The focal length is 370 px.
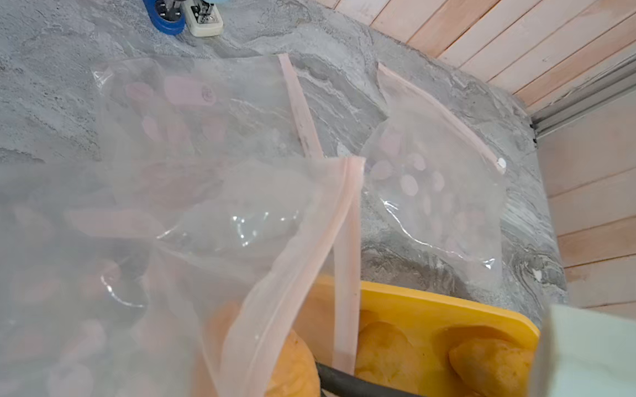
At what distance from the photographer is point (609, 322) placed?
118 mm

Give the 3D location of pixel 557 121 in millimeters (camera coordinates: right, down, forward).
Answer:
(406, -121, 763)

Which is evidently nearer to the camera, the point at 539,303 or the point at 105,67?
the point at 105,67

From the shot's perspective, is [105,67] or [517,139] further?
[517,139]

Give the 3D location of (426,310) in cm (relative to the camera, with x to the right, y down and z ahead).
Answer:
(10.3, 10.5, 38.7)

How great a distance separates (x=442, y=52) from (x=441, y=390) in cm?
46.7

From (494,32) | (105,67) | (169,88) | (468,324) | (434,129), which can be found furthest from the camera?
(494,32)

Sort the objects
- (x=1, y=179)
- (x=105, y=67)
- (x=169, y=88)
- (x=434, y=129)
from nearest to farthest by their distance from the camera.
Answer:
(x=1, y=179), (x=105, y=67), (x=169, y=88), (x=434, y=129)

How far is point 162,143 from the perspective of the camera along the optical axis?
1.101 ft

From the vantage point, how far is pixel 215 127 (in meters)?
0.376

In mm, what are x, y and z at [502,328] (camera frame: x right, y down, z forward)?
(190, 132, 430)

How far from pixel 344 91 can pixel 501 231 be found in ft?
0.986

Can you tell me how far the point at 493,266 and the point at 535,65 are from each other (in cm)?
33.3

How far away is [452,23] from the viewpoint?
604mm

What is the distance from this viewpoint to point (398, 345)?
0.335 metres

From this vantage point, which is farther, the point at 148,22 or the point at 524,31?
the point at 524,31

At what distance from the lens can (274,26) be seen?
47.3cm

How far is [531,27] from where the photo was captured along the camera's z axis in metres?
0.627

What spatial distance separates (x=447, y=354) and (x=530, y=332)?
82 millimetres

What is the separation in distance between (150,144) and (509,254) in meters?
0.508

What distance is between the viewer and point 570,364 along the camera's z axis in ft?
0.330

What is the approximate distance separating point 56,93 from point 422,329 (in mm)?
430

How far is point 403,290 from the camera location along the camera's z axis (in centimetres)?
35.4
